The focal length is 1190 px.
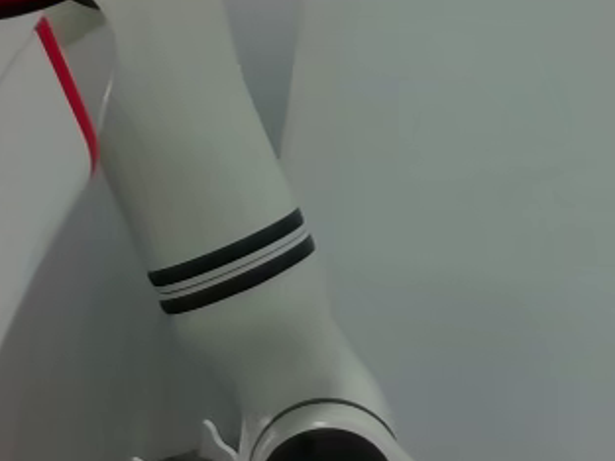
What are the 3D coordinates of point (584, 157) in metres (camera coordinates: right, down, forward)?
(0.188, -0.049, 0.795)

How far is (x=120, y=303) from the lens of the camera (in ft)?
9.68

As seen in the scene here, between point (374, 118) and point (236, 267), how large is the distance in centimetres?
37.1

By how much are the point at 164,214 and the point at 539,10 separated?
393 mm

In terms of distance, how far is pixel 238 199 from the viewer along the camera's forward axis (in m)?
0.50

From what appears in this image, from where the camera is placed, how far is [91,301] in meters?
2.83

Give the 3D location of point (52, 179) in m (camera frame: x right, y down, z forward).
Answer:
(-0.084, -0.017, 0.404)

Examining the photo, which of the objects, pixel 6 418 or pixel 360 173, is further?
pixel 6 418

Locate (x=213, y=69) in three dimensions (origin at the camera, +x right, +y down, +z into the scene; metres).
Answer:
(-0.039, -0.067, 0.502)

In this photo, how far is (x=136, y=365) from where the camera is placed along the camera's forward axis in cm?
310.2

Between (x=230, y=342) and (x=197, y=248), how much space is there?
44mm

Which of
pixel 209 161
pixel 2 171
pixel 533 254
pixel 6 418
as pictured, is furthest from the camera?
pixel 6 418

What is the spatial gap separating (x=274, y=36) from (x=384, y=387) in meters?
2.27

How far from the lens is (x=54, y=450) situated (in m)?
2.82

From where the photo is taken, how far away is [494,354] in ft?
2.73

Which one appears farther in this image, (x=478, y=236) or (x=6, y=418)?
(x=6, y=418)

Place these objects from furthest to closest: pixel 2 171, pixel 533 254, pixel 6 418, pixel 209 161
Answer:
1. pixel 6 418
2. pixel 533 254
3. pixel 209 161
4. pixel 2 171

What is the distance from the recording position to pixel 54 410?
9.103ft

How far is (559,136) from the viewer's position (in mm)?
801

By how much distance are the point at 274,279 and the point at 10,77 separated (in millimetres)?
173

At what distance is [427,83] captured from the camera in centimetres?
83.7

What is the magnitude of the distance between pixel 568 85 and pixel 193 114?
377 millimetres

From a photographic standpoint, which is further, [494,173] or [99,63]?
[494,173]
